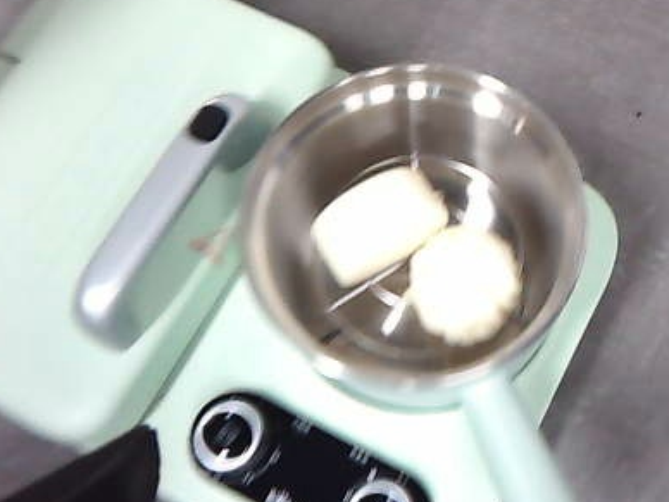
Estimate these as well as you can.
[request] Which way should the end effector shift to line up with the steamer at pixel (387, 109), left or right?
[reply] Left, judging by the image.
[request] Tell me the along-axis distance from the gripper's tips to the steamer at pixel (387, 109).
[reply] Around 10.7 in to go.
